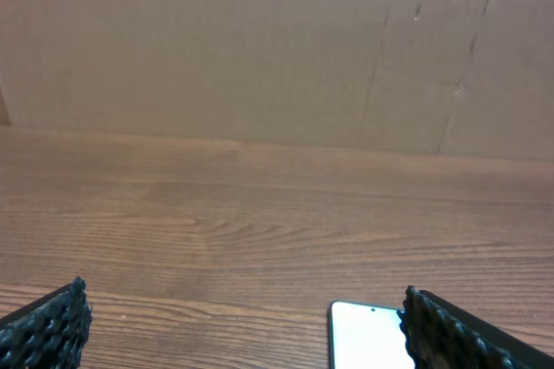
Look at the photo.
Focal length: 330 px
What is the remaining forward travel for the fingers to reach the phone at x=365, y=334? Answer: 121 mm.
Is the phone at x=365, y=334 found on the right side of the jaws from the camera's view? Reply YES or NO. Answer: YES.
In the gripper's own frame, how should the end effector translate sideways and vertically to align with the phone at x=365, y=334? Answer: Right: 97 mm, then down: 159 mm.
